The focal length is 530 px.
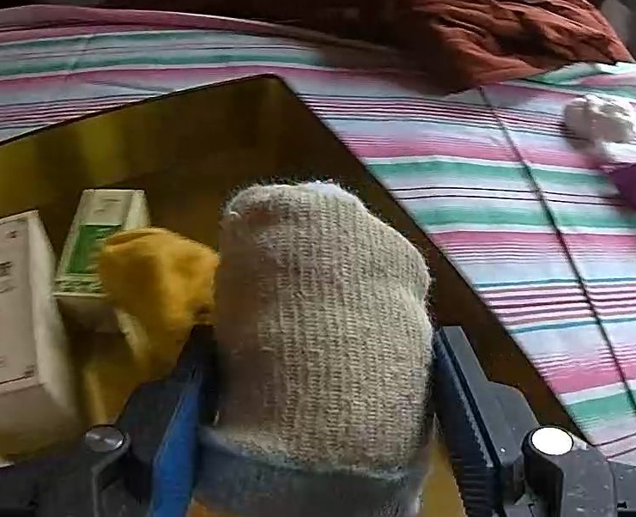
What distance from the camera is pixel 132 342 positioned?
233 mm

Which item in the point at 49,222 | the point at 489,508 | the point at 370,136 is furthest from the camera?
the point at 370,136

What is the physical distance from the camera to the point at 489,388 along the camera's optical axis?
0.315 feet

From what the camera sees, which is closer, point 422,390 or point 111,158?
point 422,390

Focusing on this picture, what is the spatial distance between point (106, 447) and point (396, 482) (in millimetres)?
57

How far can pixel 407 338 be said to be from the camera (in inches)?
4.32

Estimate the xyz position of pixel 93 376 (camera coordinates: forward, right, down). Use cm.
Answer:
(22.6, -10.3, 5.7)

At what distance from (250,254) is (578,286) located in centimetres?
24.5

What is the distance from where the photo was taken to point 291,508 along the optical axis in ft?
0.32

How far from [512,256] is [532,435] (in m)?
0.24

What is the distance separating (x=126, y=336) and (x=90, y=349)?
1.9 cm

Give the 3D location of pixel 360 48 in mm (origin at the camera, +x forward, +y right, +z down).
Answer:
(438, 37, -183)

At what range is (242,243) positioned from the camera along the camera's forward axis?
0.12 meters

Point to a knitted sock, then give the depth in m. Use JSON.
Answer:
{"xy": [322, 336], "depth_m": 0.104}

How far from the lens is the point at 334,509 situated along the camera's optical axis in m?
0.10

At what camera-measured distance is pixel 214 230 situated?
291mm

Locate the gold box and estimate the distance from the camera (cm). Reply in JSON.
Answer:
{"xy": [52, 148], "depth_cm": 26.9}

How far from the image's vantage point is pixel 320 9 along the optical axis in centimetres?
43.7

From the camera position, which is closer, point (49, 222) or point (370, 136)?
point (49, 222)
